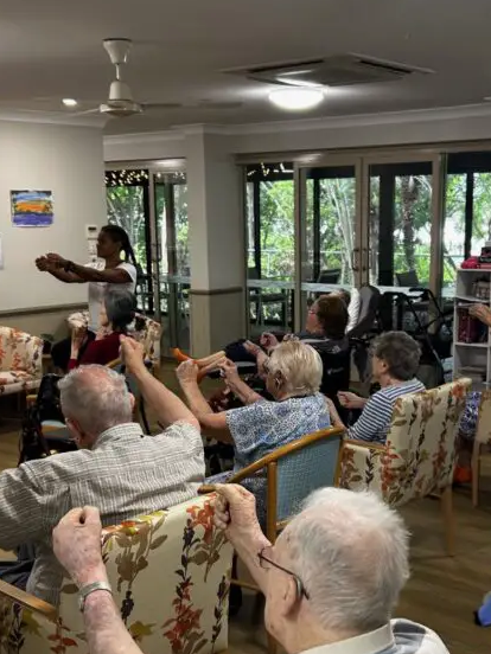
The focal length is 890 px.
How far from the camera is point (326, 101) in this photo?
7.15 m

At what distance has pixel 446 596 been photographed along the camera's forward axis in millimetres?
3589

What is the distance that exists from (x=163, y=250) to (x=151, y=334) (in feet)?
14.0

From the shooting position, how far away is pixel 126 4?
12.2 ft

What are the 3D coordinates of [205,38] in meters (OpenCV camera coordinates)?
(-0.19, -1.38, 4.44)

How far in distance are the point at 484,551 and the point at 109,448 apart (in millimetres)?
2417

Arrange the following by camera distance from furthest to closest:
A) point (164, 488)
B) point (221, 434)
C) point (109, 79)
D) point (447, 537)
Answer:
point (109, 79) → point (447, 537) → point (221, 434) → point (164, 488)

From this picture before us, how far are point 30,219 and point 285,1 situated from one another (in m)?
4.52

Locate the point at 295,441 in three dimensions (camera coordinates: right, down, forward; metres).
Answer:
(0.18, 0.41, 3.15)

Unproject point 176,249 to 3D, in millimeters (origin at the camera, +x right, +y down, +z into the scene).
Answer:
(-771, -860, 10163)

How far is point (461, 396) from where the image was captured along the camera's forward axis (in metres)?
4.02

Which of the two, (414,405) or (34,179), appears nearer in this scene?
(414,405)

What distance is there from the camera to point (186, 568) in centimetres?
223

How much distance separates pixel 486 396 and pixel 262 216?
200 inches

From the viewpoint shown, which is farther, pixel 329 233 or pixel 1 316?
pixel 329 233

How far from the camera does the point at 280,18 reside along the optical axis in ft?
13.1

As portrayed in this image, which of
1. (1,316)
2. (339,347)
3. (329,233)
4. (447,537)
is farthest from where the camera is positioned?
(329,233)

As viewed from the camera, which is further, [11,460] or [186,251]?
[186,251]

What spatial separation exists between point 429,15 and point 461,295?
375cm

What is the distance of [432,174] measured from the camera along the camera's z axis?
8098mm

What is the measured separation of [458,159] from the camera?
7964 millimetres

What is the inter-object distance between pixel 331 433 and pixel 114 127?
689 centimetres

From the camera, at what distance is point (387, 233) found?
8491 mm
